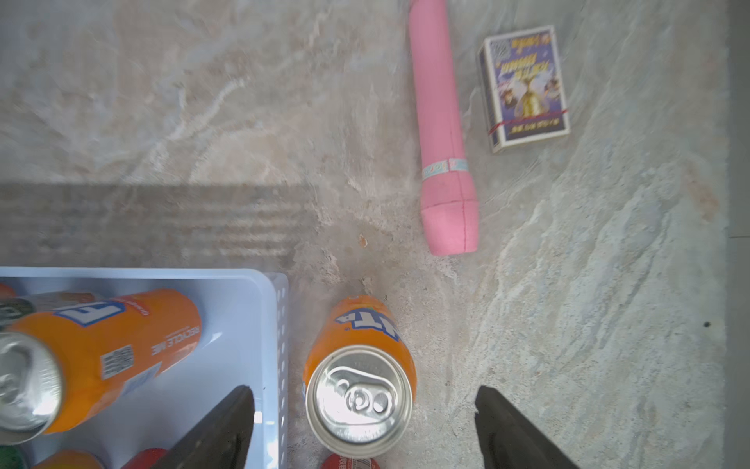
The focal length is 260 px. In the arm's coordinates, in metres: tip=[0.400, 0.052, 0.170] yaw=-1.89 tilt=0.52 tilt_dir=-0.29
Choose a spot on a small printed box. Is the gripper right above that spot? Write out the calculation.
Small printed box: pixel (519, 61)
Going straight down, the gripper lands at: (367, 358)
Error right in the image: about 0.129 m
Error up in the image: about 0.208 m
Image right, in the arm's axes = (cos(yaw), sin(yaw)) = (cos(-1.89), sin(-1.89)) = (-0.314, -0.949)
Image up, in the arm's axes = (-sin(yaw), cos(yaw)) = (0.949, -0.314)
Move = error right * image right + error up * image up = 0.129 * (-0.314, -0.949) + 0.208 * (0.949, -0.314) = (0.157, -0.188) m
Target = tip + move = (0.400, 0.052) + (0.157, -0.188) = (0.557, -0.136) m
Distance to move = sqrt(0.157^2 + (-0.188)^2) = 0.245 m
Lined up (within 0.02 m)? 0.245 >= 0.02, so no
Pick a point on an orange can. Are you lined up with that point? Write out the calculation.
Orange can: pixel (79, 355)
Going straight down, the gripper lands at: (367, 358)
Error right in the image: about -0.155 m
Error up in the image: about -0.003 m
Image right, in the arm's axes = (cos(yaw), sin(yaw)) = (cos(-1.89), sin(-1.89)) = (-0.314, -0.949)
Image up, in the arm's axes = (-sin(yaw), cos(yaw)) = (0.949, -0.314)
Move = error right * image right + error up * image up = -0.155 * (-0.314, -0.949) + (-0.003) * (0.949, -0.314) = (0.046, 0.148) m
Target = tip + move = (0.400, 0.052) + (0.046, 0.148) = (0.446, 0.200) m
Distance to move = sqrt(0.046^2 + 0.148^2) = 0.155 m
Lined up (within 0.02 m)? 0.155 >= 0.02, so no
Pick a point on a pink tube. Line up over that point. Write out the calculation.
Pink tube: pixel (449, 194)
Going straight down, the gripper lands at: (367, 358)
Error right in the image: about 0.062 m
Error up in the image: about 0.094 m
Image right, in the arm's axes = (cos(yaw), sin(yaw)) = (cos(-1.89), sin(-1.89)) = (-0.314, -0.949)
Image up, in the arm's axes = (-sin(yaw), cos(yaw)) = (0.949, -0.314)
Move = error right * image right + error up * image up = 0.062 * (-0.314, -0.949) + 0.094 * (0.949, -0.314) = (0.070, -0.088) m
Target = tip + move = (0.400, 0.052) + (0.070, -0.088) = (0.470, -0.036) m
Distance to move = sqrt(0.070^2 + (-0.088)^2) = 0.112 m
Lined up to begin with (within 0.02 m)? 0.112 >= 0.02, so no
